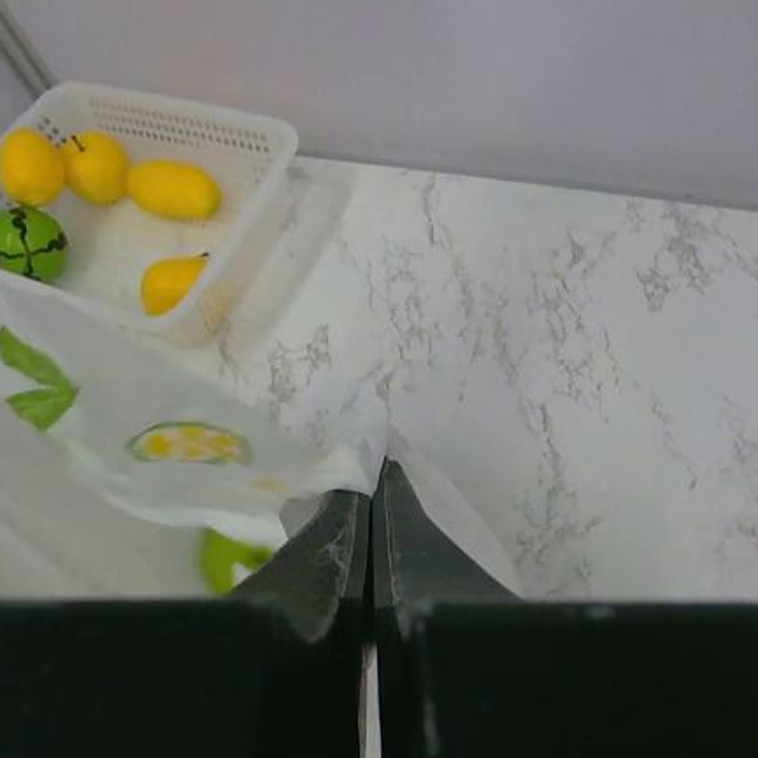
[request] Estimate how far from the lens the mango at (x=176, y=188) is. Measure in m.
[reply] 0.743 m
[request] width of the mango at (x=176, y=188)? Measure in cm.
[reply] 6.1 cm
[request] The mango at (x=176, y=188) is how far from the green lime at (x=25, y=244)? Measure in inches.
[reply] 6.6 in
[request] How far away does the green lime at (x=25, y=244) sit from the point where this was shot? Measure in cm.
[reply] 71.2 cm
